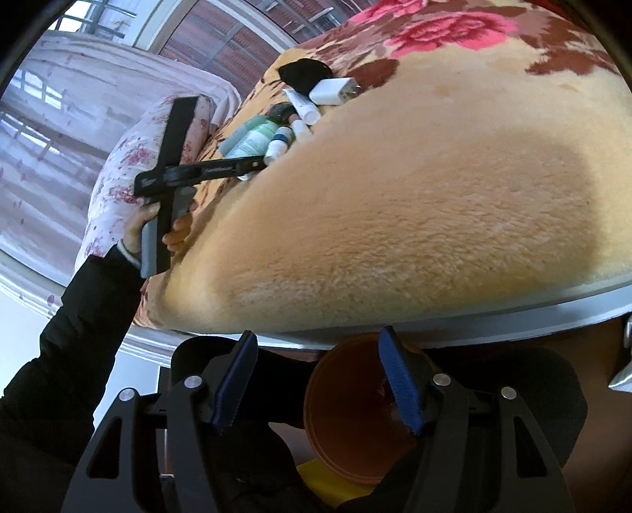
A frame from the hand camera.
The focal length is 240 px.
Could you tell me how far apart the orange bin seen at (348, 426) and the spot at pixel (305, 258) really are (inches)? 15.9 inches
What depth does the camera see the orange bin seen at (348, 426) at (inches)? 15.6 inches
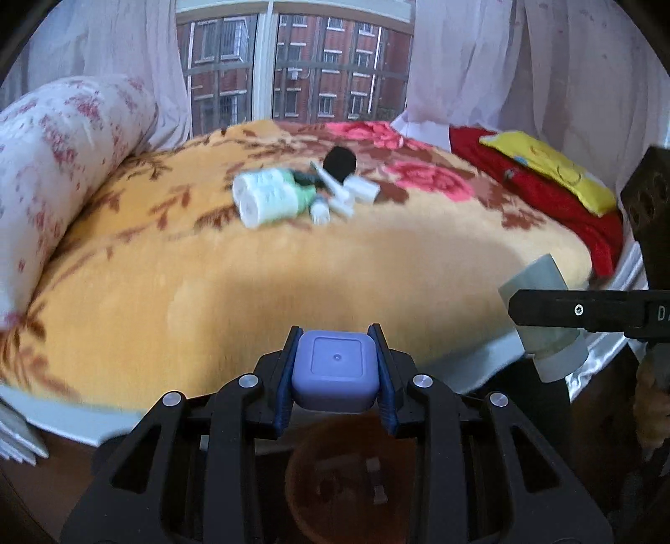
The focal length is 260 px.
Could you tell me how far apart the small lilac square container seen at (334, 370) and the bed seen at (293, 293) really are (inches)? 4.3 inches
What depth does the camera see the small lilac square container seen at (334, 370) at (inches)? 3.4 inches
